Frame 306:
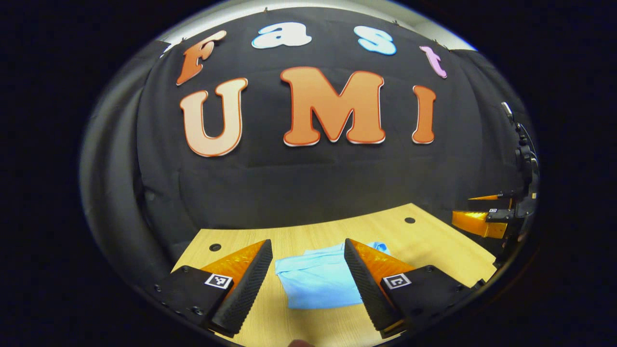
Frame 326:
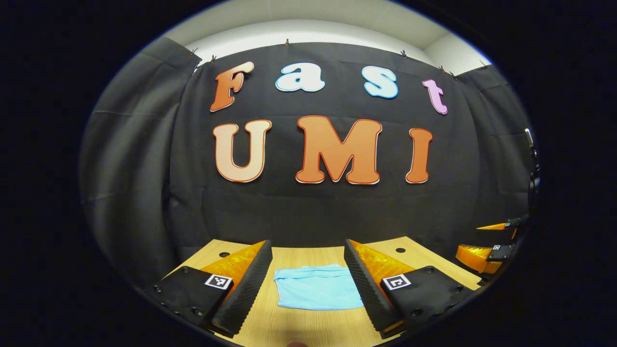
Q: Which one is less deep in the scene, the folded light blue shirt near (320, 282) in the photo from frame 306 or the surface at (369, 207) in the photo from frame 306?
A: The folded light blue shirt near (320, 282) in the photo from frame 306
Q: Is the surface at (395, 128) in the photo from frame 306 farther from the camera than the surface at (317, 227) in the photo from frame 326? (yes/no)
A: No
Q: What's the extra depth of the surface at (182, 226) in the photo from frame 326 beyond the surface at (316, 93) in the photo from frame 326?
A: About 9.7 centimetres
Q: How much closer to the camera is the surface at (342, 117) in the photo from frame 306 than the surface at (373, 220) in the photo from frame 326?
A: 21.7 centimetres
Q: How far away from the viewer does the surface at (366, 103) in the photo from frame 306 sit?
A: About 43.3 centimetres
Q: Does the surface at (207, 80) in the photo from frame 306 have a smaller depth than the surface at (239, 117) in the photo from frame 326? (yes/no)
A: Yes
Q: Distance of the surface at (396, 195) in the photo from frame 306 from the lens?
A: About 64.7 centimetres
